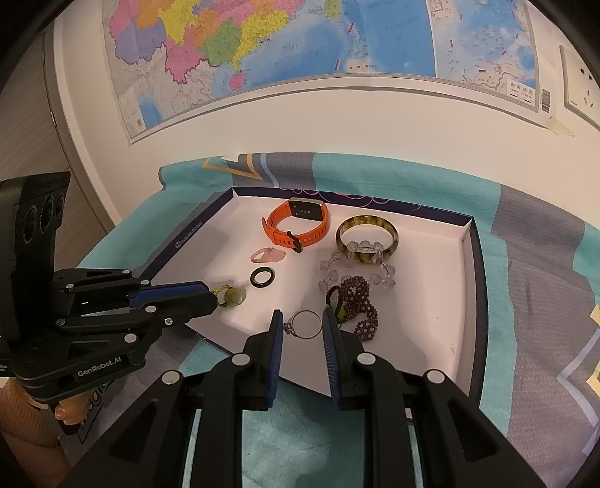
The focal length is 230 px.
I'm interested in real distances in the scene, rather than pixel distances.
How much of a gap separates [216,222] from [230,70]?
0.803 feet

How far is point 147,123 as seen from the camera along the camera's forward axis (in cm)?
41.2

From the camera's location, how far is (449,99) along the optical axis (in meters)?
0.170

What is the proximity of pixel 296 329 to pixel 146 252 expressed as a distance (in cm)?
26.3

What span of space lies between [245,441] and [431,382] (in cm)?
12.3

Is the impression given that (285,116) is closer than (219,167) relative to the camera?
Yes

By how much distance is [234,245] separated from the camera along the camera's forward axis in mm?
251

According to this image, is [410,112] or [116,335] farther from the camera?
[410,112]

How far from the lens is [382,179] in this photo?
264mm

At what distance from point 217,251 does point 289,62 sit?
263mm

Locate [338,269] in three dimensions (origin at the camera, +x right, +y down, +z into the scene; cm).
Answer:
(3.2, 0.8, 19.9)

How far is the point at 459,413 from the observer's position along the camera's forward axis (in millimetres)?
47

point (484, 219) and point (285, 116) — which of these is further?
point (285, 116)

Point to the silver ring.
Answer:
[306,324]

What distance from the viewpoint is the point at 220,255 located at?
0.245m

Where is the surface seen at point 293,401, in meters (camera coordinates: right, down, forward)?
(-0.005, 0.093, 0.131)

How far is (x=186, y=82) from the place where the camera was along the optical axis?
0.956 ft

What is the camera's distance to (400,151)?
0.808 feet
